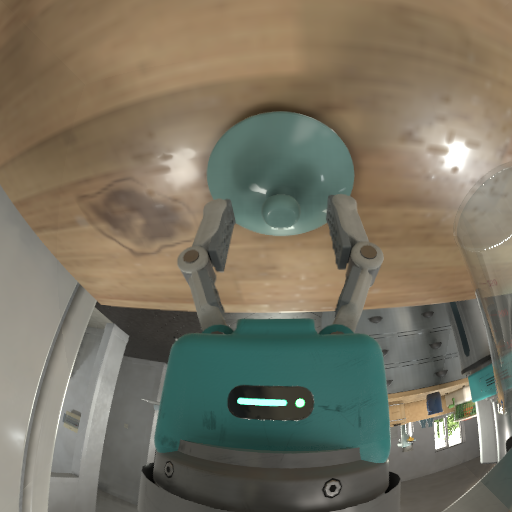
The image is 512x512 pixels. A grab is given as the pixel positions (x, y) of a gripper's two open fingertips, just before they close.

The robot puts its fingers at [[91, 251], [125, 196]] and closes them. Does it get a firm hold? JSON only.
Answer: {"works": false, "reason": "misses"}

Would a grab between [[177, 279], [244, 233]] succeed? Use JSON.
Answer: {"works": true}

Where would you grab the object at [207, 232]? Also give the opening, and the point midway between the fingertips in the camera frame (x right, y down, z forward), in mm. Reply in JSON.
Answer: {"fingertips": [[163, 247], [252, 274]], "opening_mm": 39, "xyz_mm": [-20, 2, 103]}

